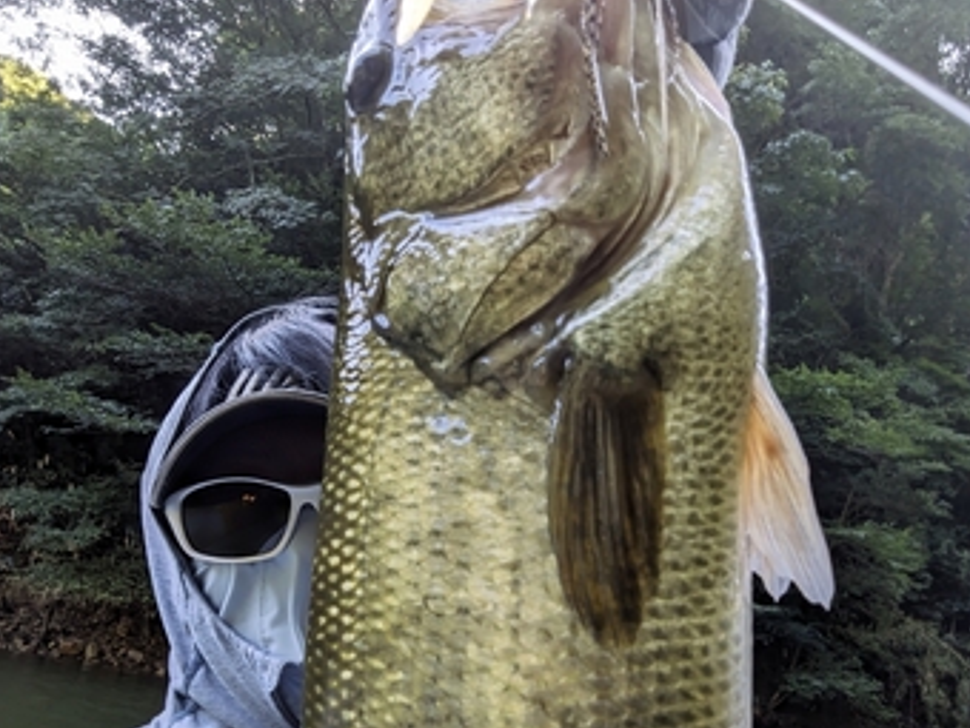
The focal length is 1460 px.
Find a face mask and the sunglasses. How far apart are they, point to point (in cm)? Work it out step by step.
Face mask: pixel (266, 595), depth ≈ 71.9 cm
Sunglasses: pixel (238, 518), depth ≈ 70.1 cm
Gap in the image plane ≈ 4.0 cm
Depth gap = 71.9 − 70.1 = 1.8 cm
Straight-line distance = √(gap in the image plane² + depth gap²) = √(4.0² + 1.8²) = 4.4 cm
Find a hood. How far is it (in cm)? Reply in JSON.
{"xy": [201, 626], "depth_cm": 70.4}
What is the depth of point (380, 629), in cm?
54.5
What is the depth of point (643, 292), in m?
0.562
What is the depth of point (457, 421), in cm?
55.5
